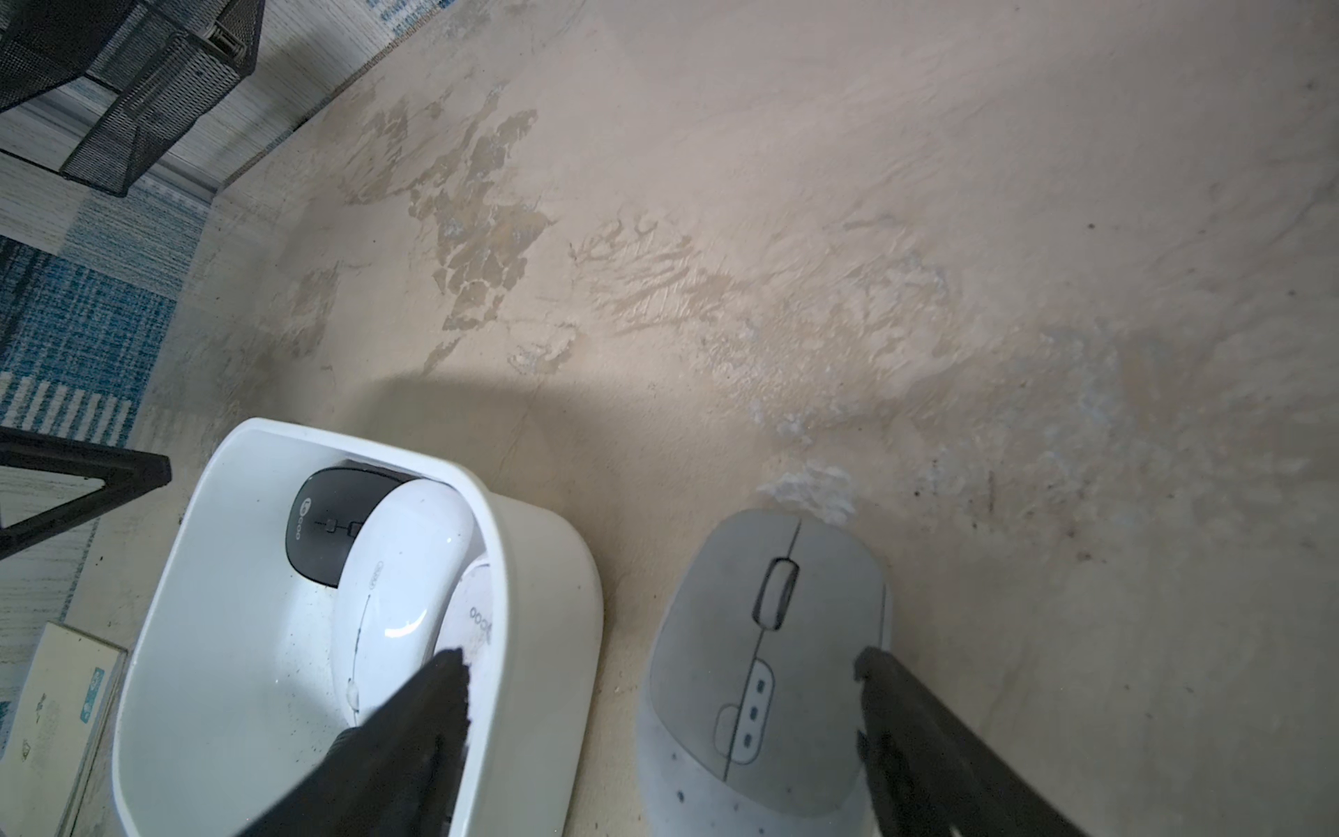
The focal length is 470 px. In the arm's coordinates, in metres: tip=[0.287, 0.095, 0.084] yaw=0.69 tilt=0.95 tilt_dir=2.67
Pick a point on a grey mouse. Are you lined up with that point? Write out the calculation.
Grey mouse: pixel (768, 651)
Spot straight below the gripper: (729, 668)
Gap right in the picture ≈ 0.010 m
Gap up in the picture ≈ 0.005 m
Picture right, in the arm's axes = (cos(yaw), sin(yaw)) = (cos(0.69), sin(0.69)) = (0.771, 0.637)
Picture up, in the arm's axes = (-sin(yaw), cos(yaw)) = (-0.637, 0.771)
Move = gap right × picture right + gap up × picture up = 0.010 × (0.771, 0.637) + 0.005 × (-0.637, 0.771) = (0.005, 0.010) m
Target = tip + move = (0.287, 0.095) + (0.005, 0.010) = (0.292, 0.105) m
Distance to move = √(0.005² + 0.010²) = 0.011 m
Lined up (within 0.02 m)? 0.011 < 0.02, so yes
